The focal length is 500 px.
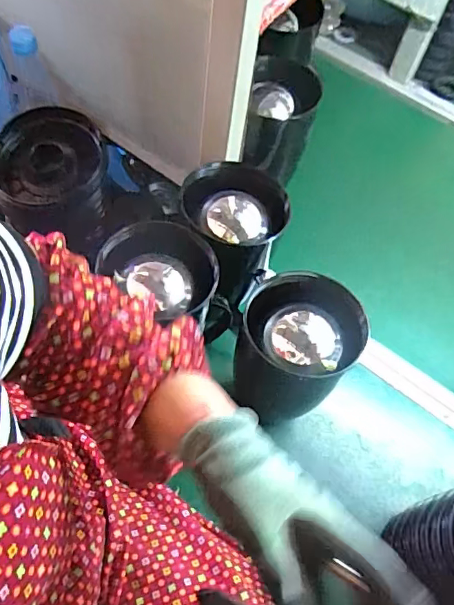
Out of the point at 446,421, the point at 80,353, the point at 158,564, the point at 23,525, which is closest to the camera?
the point at 23,525

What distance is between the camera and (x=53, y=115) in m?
0.651

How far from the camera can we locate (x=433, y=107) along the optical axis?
106.9cm

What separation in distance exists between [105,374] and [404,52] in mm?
978

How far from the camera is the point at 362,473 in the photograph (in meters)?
0.634

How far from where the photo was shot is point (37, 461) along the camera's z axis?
289mm

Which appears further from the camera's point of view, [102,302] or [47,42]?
[47,42]

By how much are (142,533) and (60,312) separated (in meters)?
0.239

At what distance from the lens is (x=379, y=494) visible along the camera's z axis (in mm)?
619

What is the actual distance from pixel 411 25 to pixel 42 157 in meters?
0.723

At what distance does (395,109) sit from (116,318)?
0.867m

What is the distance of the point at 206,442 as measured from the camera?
30.7 cm

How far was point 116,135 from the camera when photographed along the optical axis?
816mm

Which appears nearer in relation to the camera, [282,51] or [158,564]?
[158,564]

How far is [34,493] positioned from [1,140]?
49.4cm

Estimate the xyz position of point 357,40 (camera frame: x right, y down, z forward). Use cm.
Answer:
(24.9, -49.9, 115.0)

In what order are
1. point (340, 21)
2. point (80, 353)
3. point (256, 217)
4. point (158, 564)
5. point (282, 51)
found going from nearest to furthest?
1. point (80, 353)
2. point (158, 564)
3. point (256, 217)
4. point (282, 51)
5. point (340, 21)

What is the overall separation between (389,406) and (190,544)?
0.389 meters

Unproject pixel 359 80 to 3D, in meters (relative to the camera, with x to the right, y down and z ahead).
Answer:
(0.243, -0.404, 1.090)

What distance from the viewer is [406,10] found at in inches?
39.46

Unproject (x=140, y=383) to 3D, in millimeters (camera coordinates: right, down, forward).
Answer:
(-58, 55, 320)

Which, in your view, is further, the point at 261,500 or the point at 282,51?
the point at 282,51

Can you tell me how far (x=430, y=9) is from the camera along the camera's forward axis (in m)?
0.994
